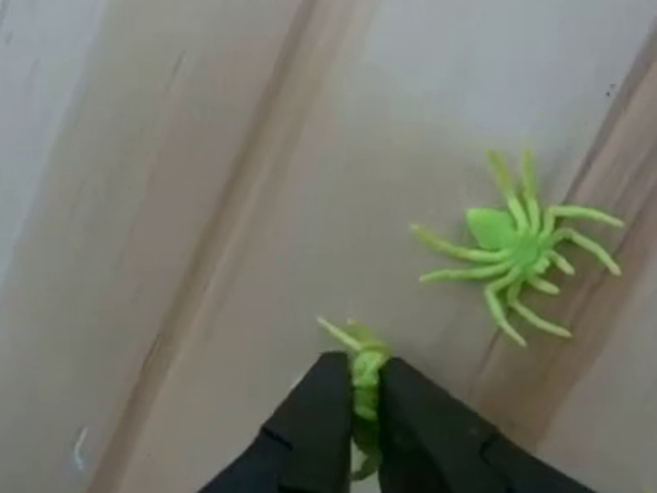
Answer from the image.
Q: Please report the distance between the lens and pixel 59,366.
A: 4 inches
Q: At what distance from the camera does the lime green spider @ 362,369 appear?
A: 4 inches
